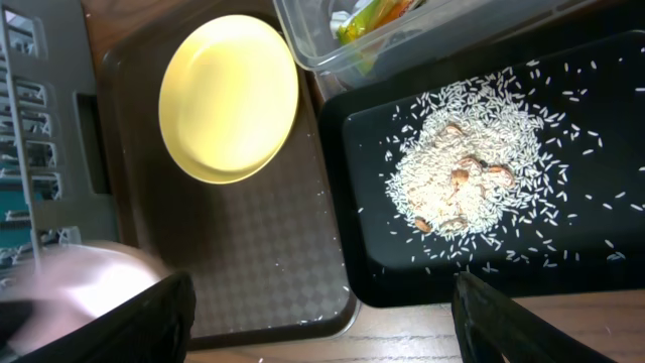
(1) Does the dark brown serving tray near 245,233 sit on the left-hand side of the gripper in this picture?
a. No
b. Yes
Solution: b
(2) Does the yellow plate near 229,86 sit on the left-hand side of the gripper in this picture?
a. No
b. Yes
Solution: b
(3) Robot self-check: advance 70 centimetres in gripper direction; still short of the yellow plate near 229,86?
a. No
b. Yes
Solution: a
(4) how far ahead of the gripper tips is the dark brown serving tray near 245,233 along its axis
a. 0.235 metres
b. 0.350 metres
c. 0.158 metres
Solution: a
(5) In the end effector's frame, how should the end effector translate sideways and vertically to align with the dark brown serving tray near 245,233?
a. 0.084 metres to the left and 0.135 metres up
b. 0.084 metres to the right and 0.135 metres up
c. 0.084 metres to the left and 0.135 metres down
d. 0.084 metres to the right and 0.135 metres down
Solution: c
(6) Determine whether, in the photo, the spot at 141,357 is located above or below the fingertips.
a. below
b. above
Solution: a
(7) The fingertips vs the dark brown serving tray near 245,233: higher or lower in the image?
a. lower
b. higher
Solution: a
